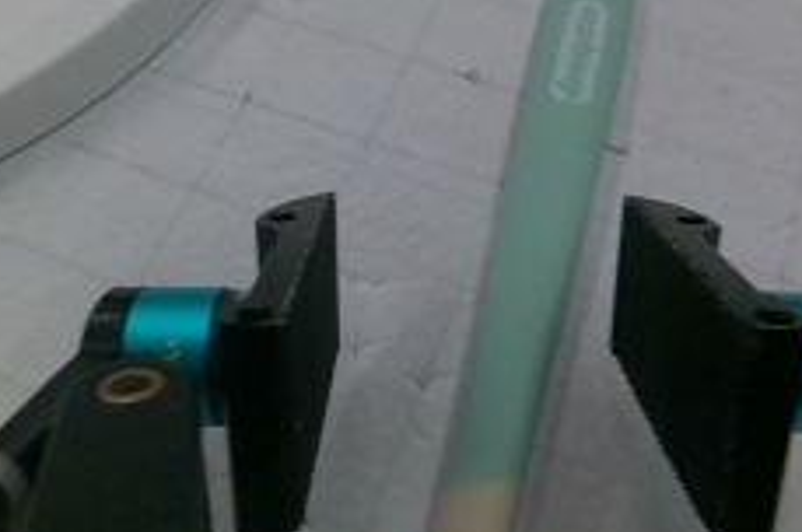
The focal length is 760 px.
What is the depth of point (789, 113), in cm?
13.5
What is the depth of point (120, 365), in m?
0.068
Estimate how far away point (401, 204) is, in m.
0.126
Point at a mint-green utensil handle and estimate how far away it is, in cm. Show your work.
Pixel: (548, 201)
Edges: (481, 280), (573, 301)
Size in the image = √((573 - 481)² + (301 - 280)²) = 94 px
Actual size ≈ 1.4 cm
Distance from the camera = focal length × actual size / size in the image = 760 × 1.4 / 94 = 11.3 cm
